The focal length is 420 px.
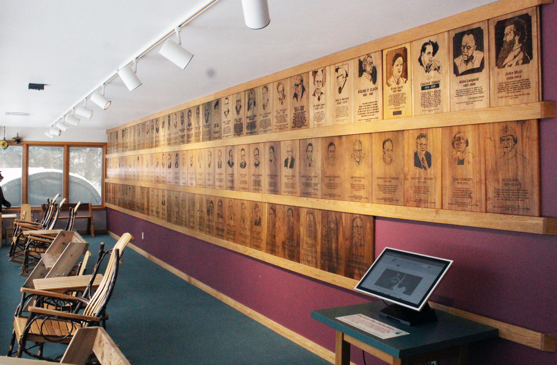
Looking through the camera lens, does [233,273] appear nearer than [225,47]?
No

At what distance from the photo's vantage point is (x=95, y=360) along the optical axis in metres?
2.97

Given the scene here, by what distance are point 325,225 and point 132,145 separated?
5.84 metres

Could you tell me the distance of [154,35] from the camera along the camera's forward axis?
3086 mm

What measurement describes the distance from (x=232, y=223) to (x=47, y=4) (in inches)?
110

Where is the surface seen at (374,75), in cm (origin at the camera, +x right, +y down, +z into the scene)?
(67, -75, 297)

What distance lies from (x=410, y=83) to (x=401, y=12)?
1.49 ft

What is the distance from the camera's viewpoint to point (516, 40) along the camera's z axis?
2193 mm

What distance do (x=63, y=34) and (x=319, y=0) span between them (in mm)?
1925

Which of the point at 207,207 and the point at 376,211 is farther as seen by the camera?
the point at 207,207

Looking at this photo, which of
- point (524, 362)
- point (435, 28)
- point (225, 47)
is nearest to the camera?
point (524, 362)

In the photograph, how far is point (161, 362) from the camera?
3328 mm

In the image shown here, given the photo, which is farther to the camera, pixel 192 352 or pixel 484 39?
pixel 192 352

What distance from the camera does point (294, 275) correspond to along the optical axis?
376 centimetres

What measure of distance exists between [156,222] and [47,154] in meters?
4.54

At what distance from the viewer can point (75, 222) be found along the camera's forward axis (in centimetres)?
989

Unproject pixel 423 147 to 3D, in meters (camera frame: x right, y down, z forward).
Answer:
(0.91, -0.22, 2.66)

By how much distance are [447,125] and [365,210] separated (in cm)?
83

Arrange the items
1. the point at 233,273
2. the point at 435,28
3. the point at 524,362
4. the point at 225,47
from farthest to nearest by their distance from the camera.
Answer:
the point at 233,273, the point at 225,47, the point at 435,28, the point at 524,362

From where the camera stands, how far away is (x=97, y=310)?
272 cm

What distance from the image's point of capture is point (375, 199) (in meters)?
2.96

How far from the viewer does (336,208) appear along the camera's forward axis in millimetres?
3264

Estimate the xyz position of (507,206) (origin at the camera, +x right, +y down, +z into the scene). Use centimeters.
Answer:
(121, 12, 223)
